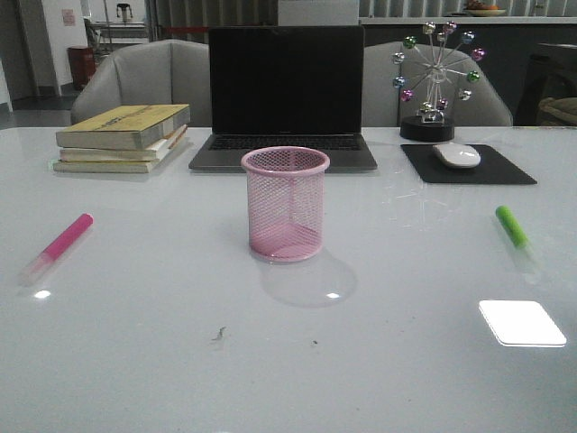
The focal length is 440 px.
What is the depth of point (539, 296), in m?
0.40
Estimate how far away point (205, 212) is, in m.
0.58
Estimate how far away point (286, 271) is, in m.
0.45
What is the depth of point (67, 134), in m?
0.71
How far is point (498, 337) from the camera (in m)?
0.35
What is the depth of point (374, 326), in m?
0.37
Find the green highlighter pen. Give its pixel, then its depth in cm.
(520, 242), 46.1 cm
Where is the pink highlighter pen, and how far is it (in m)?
(86, 219), 0.520 m
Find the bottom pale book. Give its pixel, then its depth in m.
(68, 166), 0.713 m
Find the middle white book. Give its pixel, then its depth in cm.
(158, 150), 71.9 cm
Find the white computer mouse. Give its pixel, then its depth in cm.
(455, 154), 70.9 cm
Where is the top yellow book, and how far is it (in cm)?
(103, 126), 75.8 cm
